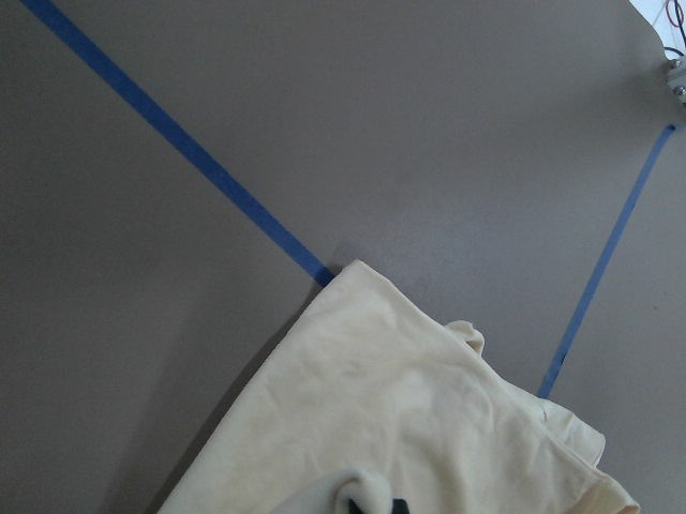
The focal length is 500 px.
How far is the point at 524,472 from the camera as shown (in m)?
0.32

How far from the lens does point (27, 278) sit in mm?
210

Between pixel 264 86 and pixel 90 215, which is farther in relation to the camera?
pixel 264 86

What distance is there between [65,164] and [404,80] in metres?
0.20

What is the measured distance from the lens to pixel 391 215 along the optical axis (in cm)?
30.3

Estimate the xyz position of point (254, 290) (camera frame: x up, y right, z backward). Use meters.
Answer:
(-0.016, -0.046, -0.256)

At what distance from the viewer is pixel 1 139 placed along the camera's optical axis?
212 millimetres

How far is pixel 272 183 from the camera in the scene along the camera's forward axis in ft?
0.88

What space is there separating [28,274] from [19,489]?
0.09 metres

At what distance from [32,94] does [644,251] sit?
447 millimetres

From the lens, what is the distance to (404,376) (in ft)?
0.93

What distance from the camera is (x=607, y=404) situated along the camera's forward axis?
375 millimetres

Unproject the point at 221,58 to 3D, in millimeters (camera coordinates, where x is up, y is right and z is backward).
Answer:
(107, -65, -264)

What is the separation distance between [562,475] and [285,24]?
0.34 meters

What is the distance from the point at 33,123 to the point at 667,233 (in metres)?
0.48

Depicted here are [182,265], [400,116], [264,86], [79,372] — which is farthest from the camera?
[400,116]

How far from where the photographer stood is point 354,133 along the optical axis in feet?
0.98

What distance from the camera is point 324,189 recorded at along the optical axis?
0.28m

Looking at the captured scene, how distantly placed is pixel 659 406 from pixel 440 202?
0.27 metres

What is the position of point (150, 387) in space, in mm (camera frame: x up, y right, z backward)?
(-58, -88, -228)

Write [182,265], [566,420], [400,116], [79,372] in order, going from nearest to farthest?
[79,372] → [182,265] → [400,116] → [566,420]

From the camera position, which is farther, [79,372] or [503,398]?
[503,398]

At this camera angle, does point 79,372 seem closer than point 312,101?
Yes
